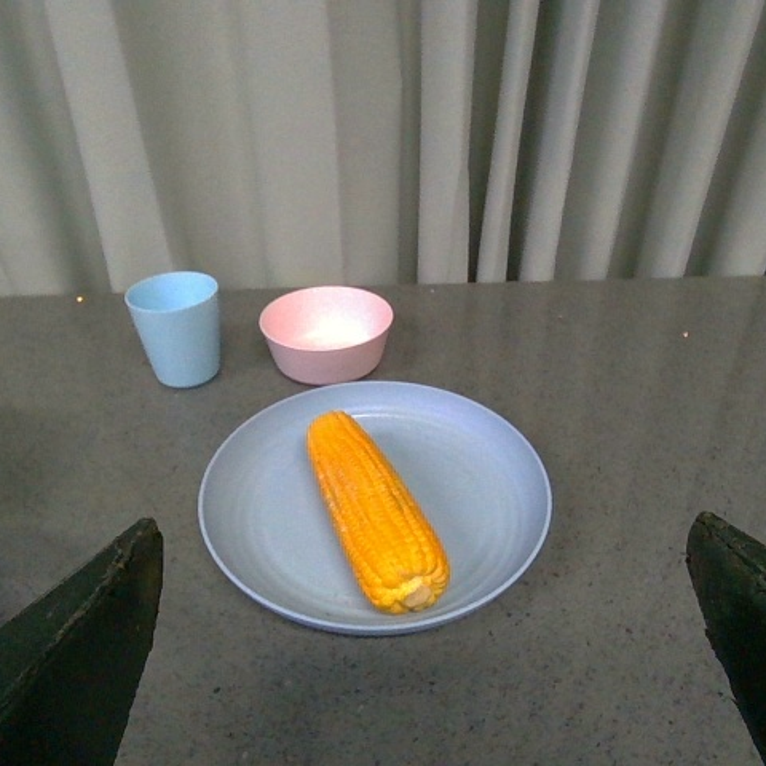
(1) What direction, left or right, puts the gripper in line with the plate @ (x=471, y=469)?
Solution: right
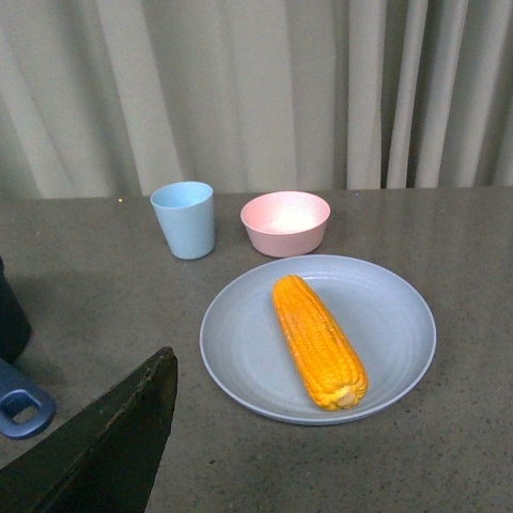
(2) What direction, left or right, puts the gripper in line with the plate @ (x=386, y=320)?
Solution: right
